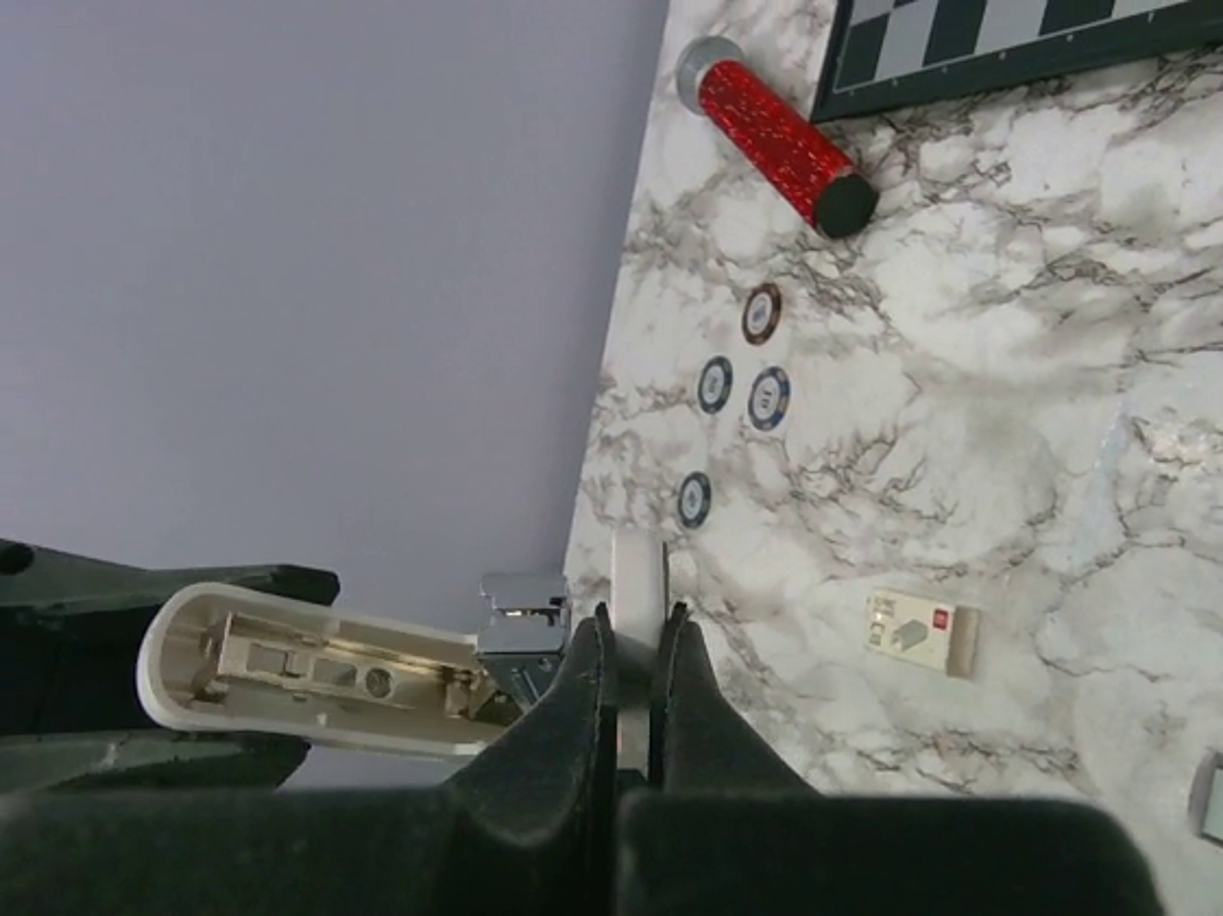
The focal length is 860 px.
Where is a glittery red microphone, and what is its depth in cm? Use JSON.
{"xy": [812, 173], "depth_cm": 46.1}
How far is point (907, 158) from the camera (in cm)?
44.9
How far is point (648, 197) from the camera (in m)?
0.720
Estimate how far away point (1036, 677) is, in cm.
34.8
